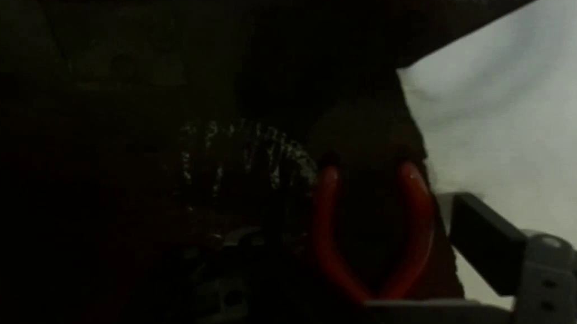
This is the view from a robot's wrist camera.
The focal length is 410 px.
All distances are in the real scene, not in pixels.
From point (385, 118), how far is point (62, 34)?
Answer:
0.109 m.
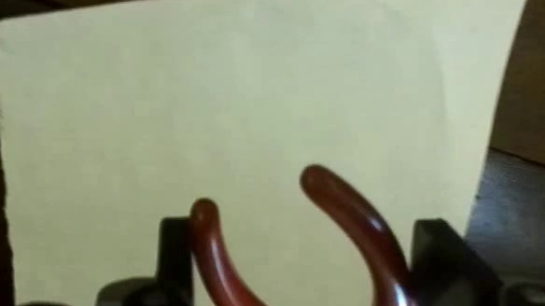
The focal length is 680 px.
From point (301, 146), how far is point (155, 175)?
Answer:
0.079 m.
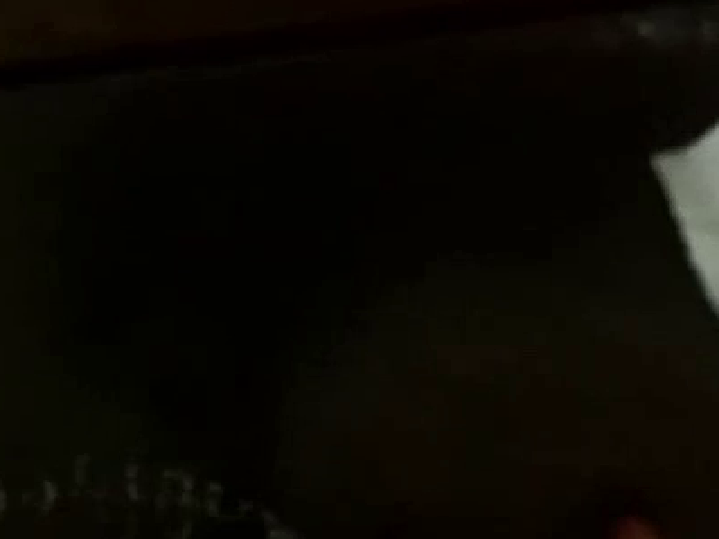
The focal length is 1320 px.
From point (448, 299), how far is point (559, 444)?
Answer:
0.024 m.
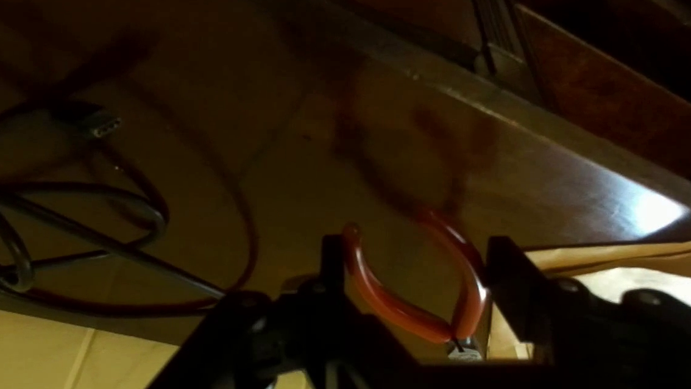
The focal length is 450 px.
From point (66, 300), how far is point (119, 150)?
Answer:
0.144 m.
